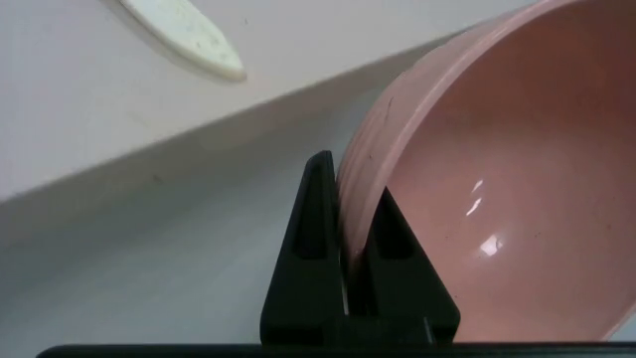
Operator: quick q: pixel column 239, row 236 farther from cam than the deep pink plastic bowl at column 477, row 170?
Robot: Yep
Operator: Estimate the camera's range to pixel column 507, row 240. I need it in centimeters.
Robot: 16.2 centimeters
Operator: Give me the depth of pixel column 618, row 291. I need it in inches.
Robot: 5.6 inches
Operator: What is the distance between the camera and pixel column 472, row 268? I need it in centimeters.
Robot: 16.0 centimeters
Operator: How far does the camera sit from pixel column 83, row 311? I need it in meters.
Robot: 0.184 meters
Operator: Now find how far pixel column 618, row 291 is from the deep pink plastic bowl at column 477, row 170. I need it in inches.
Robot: 3.1 inches
